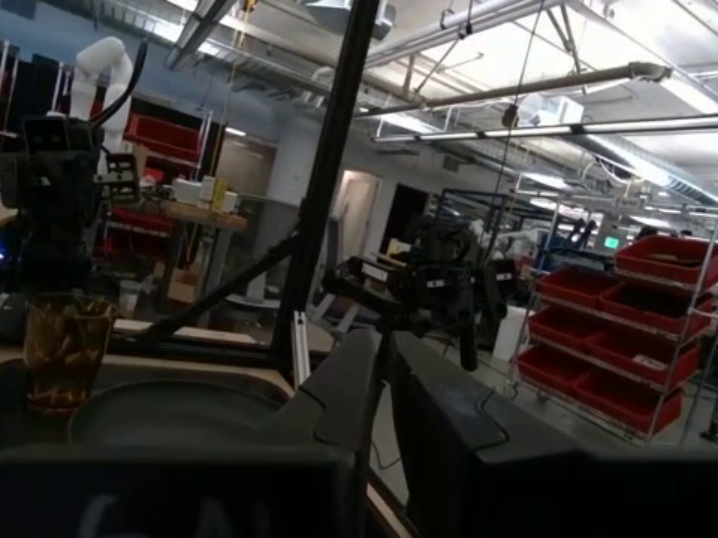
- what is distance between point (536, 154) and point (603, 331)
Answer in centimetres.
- 299.2cm
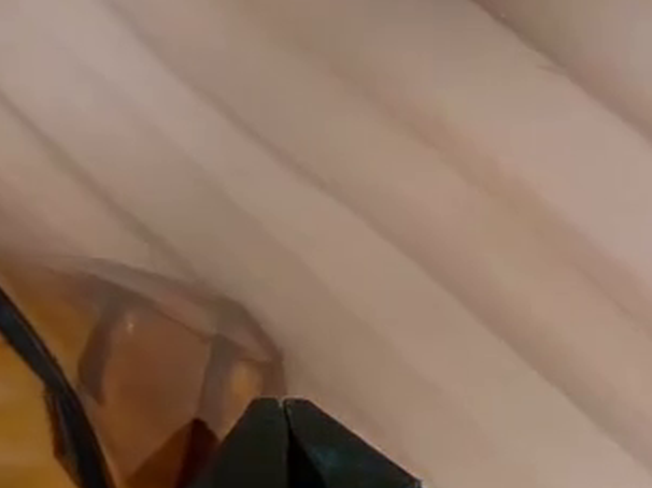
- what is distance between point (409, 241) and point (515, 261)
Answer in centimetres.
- 2.4cm
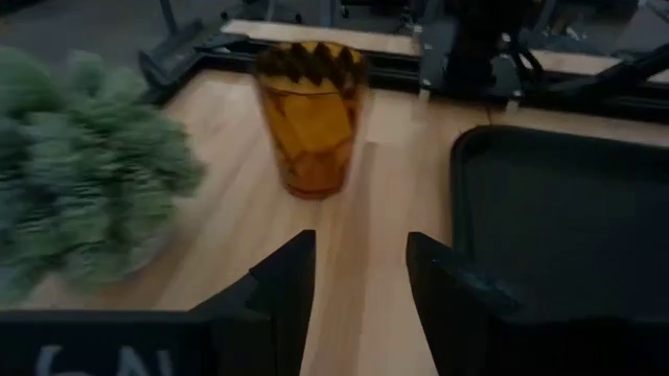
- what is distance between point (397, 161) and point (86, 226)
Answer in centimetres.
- 26.2cm
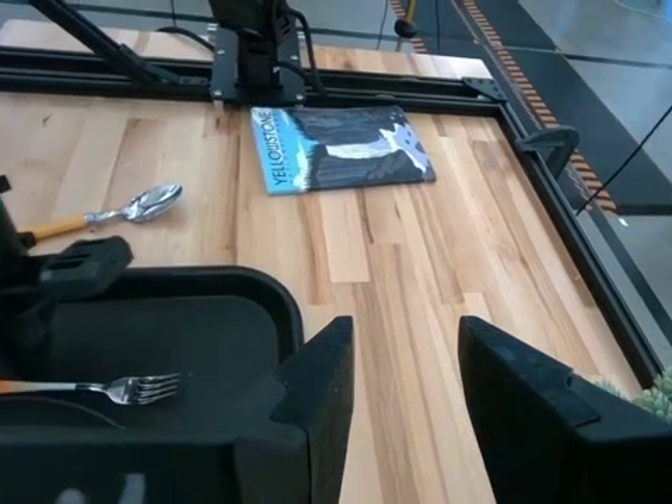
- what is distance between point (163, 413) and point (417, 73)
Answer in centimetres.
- 62.7cm
